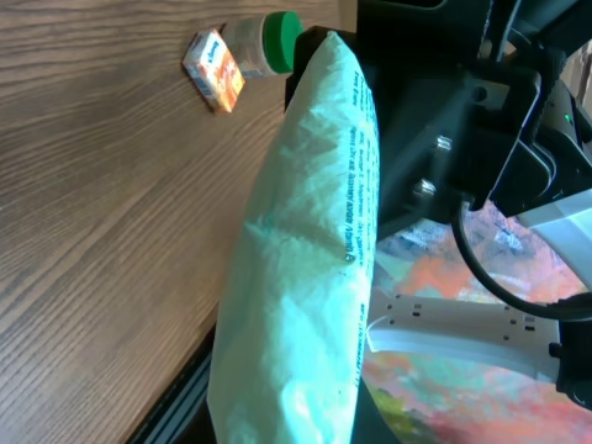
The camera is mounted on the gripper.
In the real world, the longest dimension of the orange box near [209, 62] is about 8.2 centimeters.
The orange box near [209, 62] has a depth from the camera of 41.3 centimeters.
